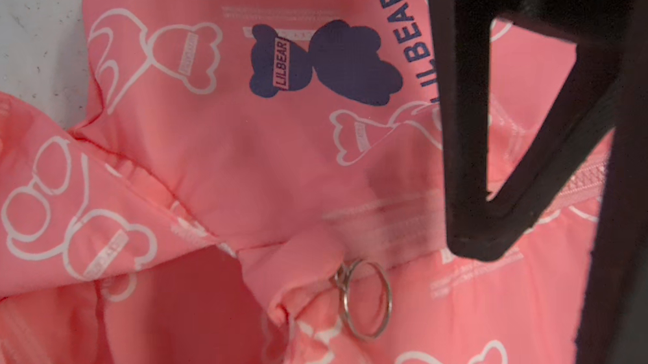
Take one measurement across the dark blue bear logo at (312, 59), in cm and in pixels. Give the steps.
Actual size ≈ 6.6 cm
Endpoints: (251, 55), (393, 65)
Apparent size = √((393 - 251)² + (65 - 55)²) = 142 px
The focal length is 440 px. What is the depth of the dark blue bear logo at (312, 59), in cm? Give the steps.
Distance = focal length × actual size / apparent size = 440 × 6.6 / 142 = 20.5 cm
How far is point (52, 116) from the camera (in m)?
0.21
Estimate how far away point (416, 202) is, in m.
0.17
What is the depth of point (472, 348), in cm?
16.0
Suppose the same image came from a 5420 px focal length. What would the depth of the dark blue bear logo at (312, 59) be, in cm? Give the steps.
Distance = focal length × actual size / apparent size = 5420 × 6.6 / 142 = 251.9 cm
